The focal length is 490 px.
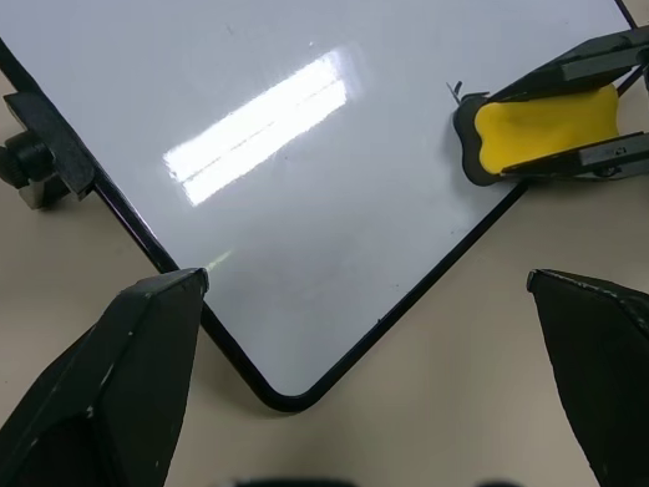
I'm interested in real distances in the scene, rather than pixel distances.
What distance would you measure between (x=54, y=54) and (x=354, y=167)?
0.317 ft

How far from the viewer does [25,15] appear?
5.15 inches

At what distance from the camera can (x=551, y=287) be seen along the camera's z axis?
9.8 cm

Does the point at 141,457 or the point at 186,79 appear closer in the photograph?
the point at 141,457

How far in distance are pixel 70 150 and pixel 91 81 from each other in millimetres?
23

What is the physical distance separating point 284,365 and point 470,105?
0.12 metres

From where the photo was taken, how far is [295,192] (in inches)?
6.36

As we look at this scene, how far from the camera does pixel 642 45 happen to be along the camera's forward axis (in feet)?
0.58

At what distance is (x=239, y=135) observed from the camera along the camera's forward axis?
0.15 meters

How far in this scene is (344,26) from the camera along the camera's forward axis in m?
0.18

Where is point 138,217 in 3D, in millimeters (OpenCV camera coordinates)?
(-52, -7, 138)

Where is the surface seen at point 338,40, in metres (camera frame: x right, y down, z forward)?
(0.005, -0.073, 0.176)

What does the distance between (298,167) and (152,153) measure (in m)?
0.05

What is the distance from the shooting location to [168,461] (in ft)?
0.27

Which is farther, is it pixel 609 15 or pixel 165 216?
pixel 609 15

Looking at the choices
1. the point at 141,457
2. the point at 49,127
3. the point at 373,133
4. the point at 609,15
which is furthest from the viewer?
the point at 609,15

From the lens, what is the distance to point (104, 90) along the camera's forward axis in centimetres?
13.8

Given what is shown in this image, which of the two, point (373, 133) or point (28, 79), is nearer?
point (28, 79)

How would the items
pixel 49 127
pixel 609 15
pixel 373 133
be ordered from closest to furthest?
pixel 49 127
pixel 373 133
pixel 609 15

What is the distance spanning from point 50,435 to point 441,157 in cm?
16.6

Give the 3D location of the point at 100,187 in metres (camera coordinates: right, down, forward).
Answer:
(-0.062, -0.015, 0.135)

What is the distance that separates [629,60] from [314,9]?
11.6 centimetres

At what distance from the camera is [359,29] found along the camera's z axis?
18.1 cm
